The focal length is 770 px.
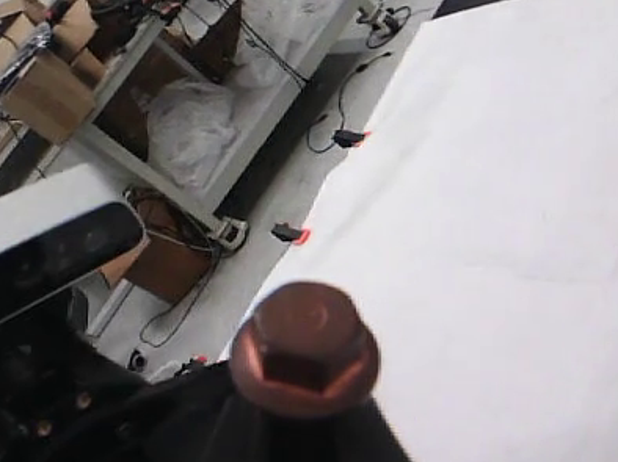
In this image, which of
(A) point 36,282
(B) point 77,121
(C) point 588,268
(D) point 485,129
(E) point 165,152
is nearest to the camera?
(A) point 36,282

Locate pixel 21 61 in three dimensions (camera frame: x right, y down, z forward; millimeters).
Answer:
(-839, -494, 2233)

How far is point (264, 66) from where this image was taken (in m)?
2.82

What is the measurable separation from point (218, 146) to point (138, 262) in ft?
1.57

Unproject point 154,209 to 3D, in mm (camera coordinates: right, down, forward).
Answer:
(-529, -75, 2625)

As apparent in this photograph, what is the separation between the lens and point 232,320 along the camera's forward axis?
2400mm

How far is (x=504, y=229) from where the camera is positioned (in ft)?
1.95

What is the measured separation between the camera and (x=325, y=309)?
91 millimetres

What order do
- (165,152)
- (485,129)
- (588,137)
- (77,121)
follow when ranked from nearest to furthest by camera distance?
(588,137) → (485,129) → (77,121) → (165,152)

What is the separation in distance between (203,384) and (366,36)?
2.85 m

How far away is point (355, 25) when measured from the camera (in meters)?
3.06

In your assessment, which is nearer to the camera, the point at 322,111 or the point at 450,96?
the point at 450,96

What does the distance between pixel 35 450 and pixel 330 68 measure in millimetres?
2907

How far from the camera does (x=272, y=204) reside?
8.765 feet

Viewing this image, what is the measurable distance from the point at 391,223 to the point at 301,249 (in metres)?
0.12

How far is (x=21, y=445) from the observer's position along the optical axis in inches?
7.23

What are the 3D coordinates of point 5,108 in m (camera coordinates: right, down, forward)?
(-0.868, -0.350, 2.191)

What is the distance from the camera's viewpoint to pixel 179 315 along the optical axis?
8.781ft

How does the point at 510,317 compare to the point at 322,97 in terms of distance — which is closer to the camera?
the point at 510,317

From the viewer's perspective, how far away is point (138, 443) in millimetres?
189

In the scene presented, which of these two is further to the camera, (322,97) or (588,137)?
(322,97)

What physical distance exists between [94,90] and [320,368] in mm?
2333

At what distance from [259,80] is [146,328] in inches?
39.16
